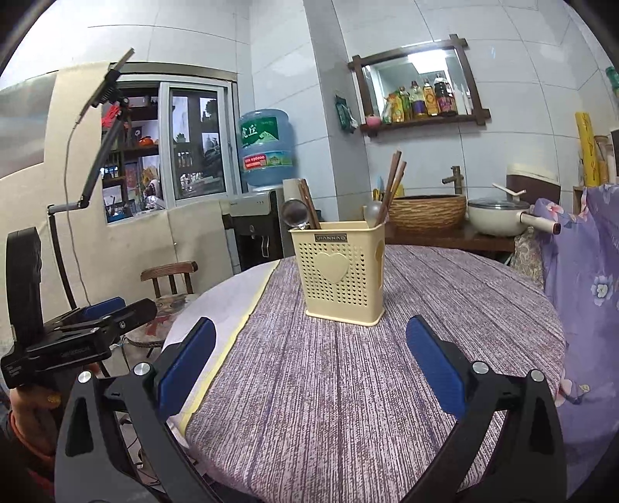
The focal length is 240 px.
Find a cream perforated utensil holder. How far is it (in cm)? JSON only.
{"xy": [340, 259], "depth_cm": 34.4}
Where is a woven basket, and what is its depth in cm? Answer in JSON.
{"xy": [418, 213], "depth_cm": 86.5}
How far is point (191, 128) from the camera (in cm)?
105.8
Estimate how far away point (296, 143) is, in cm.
116.3
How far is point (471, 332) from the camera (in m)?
0.27
